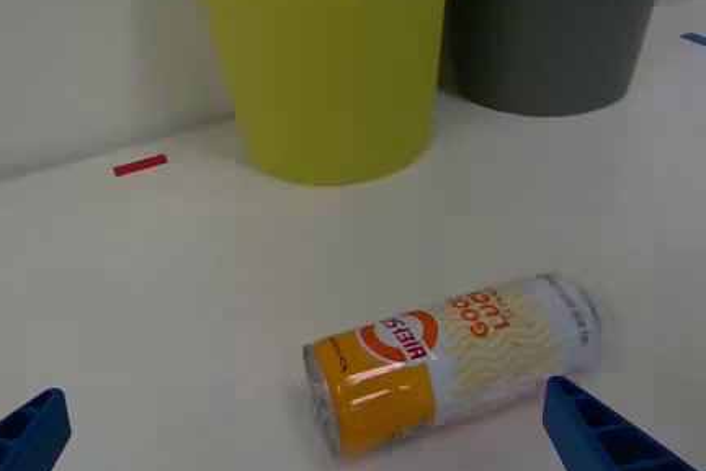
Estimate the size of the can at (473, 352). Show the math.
True size: about 13.8 cm
Edge pixels: (314, 404), (597, 312)
Size in the image = sqrt((597 - 314)^2 + (404 - 312)^2) = 298 px
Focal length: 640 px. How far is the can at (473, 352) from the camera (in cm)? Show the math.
Depth = focal length * true size / size in the image = 640 * 13.8 / 298 = 29.6 cm
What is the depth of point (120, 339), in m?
0.378
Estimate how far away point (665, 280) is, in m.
0.366
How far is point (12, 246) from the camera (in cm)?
47.0
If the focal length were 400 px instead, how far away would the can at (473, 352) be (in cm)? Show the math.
Depth = focal length * true size / size in the image = 400 * 13.8 / 298 = 18.5 cm
